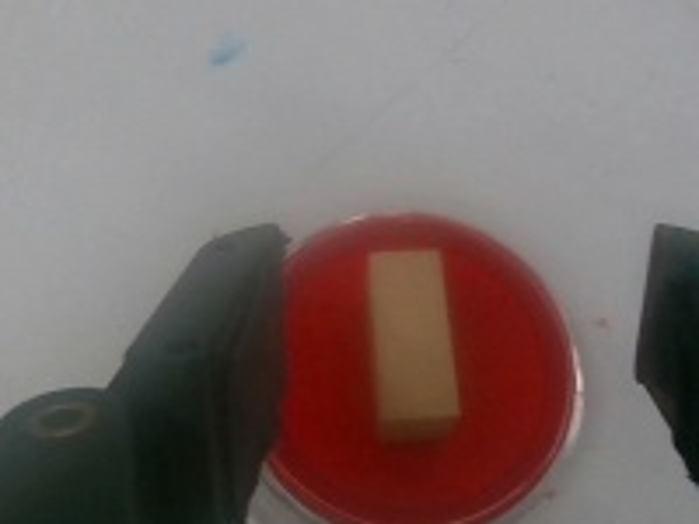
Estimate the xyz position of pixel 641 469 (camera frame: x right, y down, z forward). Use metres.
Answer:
(0.070, 0.050, 0.176)

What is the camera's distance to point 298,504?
0.160 m

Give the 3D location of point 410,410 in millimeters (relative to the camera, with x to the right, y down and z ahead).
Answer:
(12, 28, 142)

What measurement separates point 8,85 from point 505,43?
0.143 meters

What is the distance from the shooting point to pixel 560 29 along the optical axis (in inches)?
9.17

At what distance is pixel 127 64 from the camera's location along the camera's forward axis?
22.1cm

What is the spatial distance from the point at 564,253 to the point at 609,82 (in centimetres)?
6.2

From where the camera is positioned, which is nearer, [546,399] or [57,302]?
[546,399]

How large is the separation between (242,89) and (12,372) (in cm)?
9.6

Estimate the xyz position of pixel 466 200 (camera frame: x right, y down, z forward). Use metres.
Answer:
(0.032, -0.017, 0.206)

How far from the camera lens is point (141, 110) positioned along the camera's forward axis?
21.5 cm

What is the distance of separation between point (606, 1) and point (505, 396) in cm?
14.2

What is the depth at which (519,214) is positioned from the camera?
204 mm

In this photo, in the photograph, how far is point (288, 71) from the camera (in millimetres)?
222

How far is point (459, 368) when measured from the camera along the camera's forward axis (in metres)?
0.171

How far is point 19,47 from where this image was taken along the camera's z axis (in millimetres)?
222

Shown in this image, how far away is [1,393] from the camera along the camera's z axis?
0.593 ft

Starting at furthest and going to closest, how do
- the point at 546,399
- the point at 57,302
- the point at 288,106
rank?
the point at 288,106
the point at 57,302
the point at 546,399

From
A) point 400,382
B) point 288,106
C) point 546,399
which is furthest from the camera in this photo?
point 288,106

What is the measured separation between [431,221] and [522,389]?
4.6cm

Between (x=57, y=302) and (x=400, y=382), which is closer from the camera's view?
(x=400, y=382)

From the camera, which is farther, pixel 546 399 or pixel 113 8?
pixel 113 8

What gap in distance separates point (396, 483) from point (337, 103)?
11.0 centimetres
